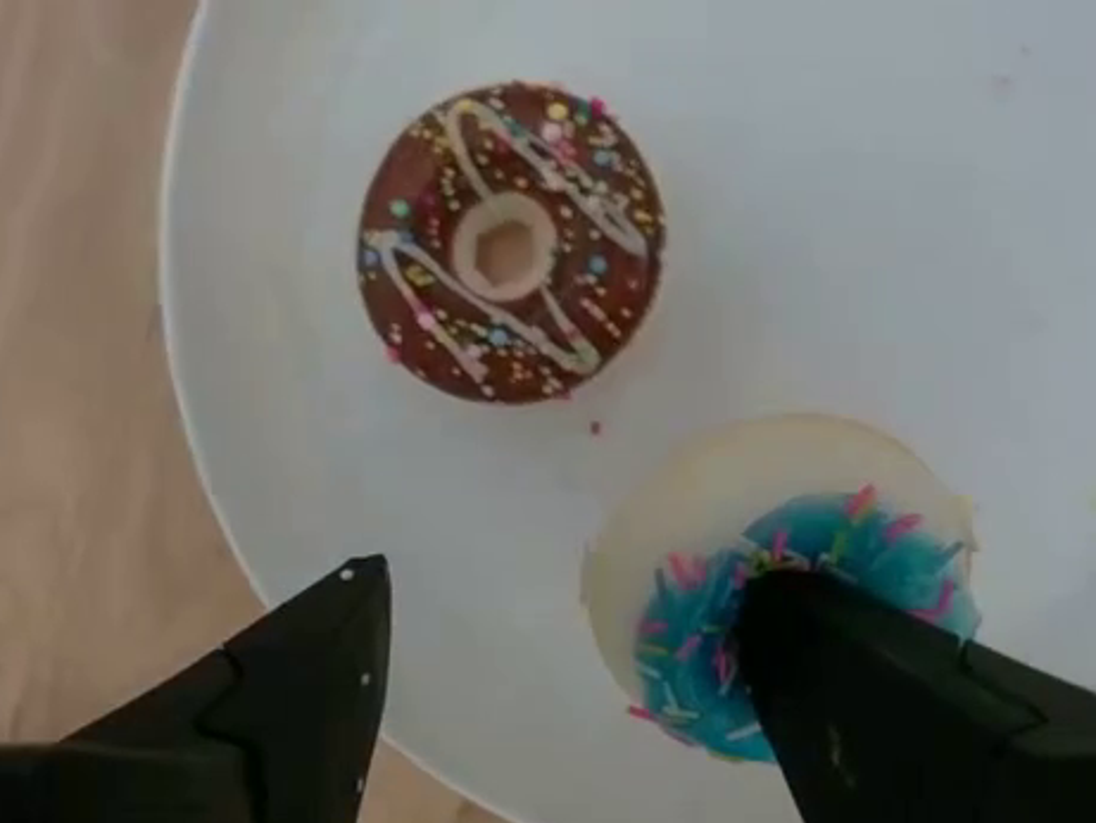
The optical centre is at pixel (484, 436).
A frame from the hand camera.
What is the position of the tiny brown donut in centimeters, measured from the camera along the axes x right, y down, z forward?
(0.4, -3.3, 11.2)
